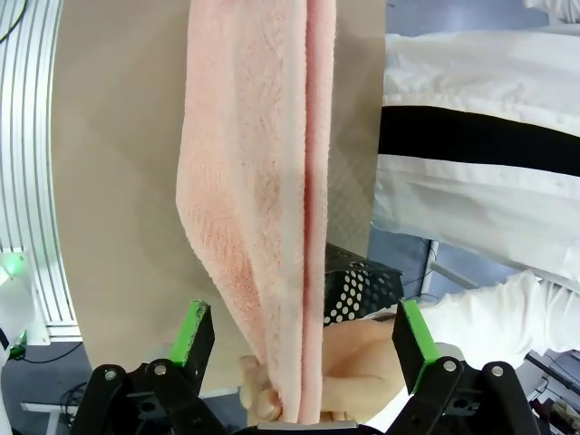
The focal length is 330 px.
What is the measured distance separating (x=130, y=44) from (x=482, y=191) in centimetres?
58.7

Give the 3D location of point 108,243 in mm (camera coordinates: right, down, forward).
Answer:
(-305, 34, 489)

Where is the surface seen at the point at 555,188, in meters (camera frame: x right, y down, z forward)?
(0.344, -0.044, 0.327)

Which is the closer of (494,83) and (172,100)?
(494,83)

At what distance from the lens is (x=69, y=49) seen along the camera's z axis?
377 mm

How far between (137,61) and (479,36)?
53.8cm

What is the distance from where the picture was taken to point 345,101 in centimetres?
57.5

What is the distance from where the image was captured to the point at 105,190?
1.527 ft

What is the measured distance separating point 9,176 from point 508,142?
0.894 metres

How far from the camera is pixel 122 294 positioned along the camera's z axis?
1.703 ft

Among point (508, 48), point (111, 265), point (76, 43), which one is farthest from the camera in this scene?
point (111, 265)

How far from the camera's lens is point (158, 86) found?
453 mm

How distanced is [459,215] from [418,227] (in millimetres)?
119

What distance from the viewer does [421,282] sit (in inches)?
81.77

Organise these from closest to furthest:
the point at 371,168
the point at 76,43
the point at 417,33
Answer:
the point at 76,43 → the point at 371,168 → the point at 417,33

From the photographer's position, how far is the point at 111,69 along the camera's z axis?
415 mm

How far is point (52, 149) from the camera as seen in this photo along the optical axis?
0.413 metres

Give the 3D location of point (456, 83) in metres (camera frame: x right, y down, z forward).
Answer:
(0.258, -0.218, 0.437)

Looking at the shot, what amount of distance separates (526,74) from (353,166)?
1.187 feet

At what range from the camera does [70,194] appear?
17.45 inches

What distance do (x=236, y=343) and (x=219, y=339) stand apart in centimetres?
3.6

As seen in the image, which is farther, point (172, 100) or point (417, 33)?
point (417, 33)
